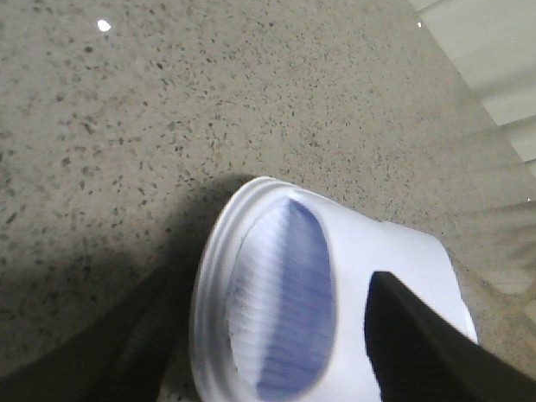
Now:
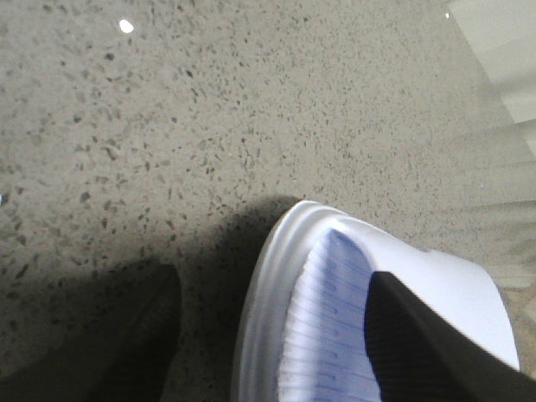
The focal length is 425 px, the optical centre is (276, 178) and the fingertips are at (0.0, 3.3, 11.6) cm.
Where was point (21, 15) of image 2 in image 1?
[15, 14]
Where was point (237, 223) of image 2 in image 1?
[204, 195]
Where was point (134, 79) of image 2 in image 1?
[110, 68]
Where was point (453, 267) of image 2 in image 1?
[405, 235]
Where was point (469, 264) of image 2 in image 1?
[421, 234]
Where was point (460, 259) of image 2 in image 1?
[412, 230]
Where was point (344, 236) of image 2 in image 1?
[296, 201]
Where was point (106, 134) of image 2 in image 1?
[85, 112]
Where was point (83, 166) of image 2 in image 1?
[64, 137]
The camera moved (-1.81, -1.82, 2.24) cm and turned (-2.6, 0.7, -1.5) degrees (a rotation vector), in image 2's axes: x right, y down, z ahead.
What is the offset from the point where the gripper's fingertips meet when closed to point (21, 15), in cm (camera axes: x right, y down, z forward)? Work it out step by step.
In image 1: (15, 14)
Lens distortion: small
Without the rotation = (15, 14) rotated by (2.6, -0.7, 1.5) degrees = (7, -17)
Disparity in y = -17 - 15 = -32 px
Pixels from centre = -17 - 178 = -195 px
Depth = (focal length × move down - pixels from centre × move ahead) / disparity = (425 × (-1.82) - (-195) × 2.24) / (-32) = (-773.5 - (-436.8)) / (-32) = -336.7 / (-32) = 10.5 cm
Right of the camera = (x - centre x) × depth / focal length = (21 - 276) × 10.5 / 425 = -6.3 cm
Down from the camera = (y - centre y) × depth / focal length = (15 - 178) × 10.5 / 425 = -4.0 cm
From the fingertips = (right, down, depth) - fingertips = (-6.3, -4.0, 10.5) - (0.0, 3.3, 11.6) = (-6.3, -7.3, -1.1) cm
If I closed now, would that point be between the fingertips? no
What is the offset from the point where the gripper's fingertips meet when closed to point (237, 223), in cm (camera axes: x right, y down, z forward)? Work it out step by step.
In image 1: (204, 195)
Lens distortion: small
Without the rotation = (204, 195) rotated by (2.6, -0.7, 1.5) degrees = (199, 174)
Disparity in y = 174 - 223 = -49 px
Pixels from centre = 174 - 178 = -4 px
Depth = (focal length × move down - pixels from centre × move ahead) / disparity = (425 × (-1.82) - (-4) × 2.24) / (-49) = (-773.5 - (-8.96)) / (-49) = -764.54 / (-49) = 15.6 cm
Right of the camera = (x - centre x) × depth / focal length = (237 - 276) × 15.6 / 425 = -1.4 cm
Down from the camera = (y - centre y) × depth / focal length = (223 - 178) × 15.6 / 425 = 1.7 cm
From the fingertips = (right, down, depth) - fingertips = (-1.4, 1.7, 15.6) - (0.0, 3.3, 11.6) = (-1.4, -1.6, 4.0) cm
If I closed now, would that point be between the fingertips? no
